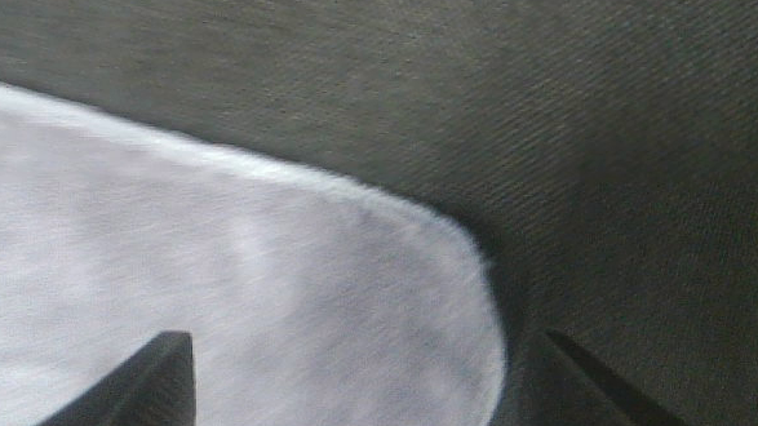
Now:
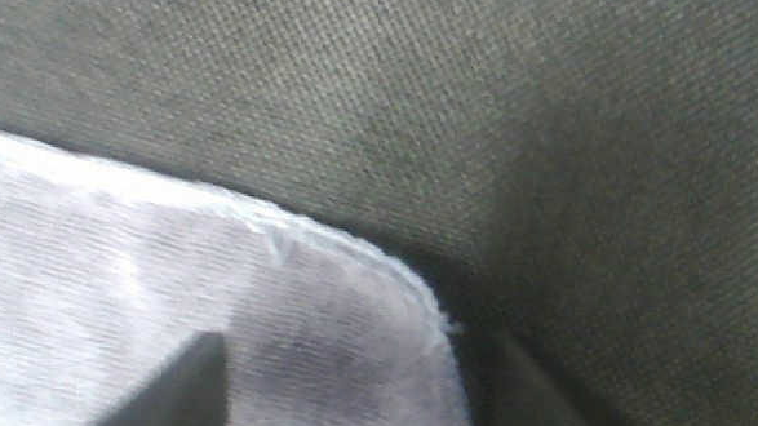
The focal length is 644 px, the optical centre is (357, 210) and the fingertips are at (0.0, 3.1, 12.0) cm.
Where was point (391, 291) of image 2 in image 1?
[439, 244]
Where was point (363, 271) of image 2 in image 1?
[418, 231]
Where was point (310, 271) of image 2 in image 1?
[377, 232]
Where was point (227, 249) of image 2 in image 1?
[314, 215]
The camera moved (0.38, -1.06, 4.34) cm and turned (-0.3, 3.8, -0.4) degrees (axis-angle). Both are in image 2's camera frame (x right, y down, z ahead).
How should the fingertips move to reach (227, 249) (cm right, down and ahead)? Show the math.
Match in image 1: (314, 215)
Lens distortion: small
Corrected for the turn = (314, 215) rotated by (0.3, -3.8, 0.4) degrees = (271, 211)
Shift in x = 271 - 227 = 44 px
Pixels from centre = 271 - 357 = -86 px
Depth = (focal length * move right - pixels from centre * move ahead) / shift = (644 * 0.38 - (-86) * 4.34) / 44 = (244.72 - (-373.24)) / 44 = 617.96 / 44 = 14.0 cm
Right of the camera = (x - centre x) * depth / focal length = (227 - 357) * 14.0 / 644 = -2.8 cm
Down from the camera = (y - centre y) * depth / focal length = (249 - 210) * 14.0 / 644 = 0.8 cm
Offset = (right, down, depth) - fingertips = (-2.8, 0.8, 14.0) - (0.0, 3.1, 12.0) = (-2.8, -2.3, 2.0) cm
Would closing now pinch that exact spot? no
